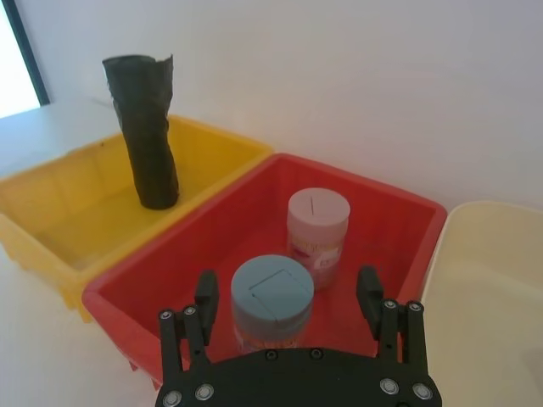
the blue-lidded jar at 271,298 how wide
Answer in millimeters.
44 millimeters.
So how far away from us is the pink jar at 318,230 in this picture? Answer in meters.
0.227 meters.
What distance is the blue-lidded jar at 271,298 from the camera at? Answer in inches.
7.0 inches.
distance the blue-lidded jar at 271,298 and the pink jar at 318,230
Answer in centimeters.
6.7 centimeters.
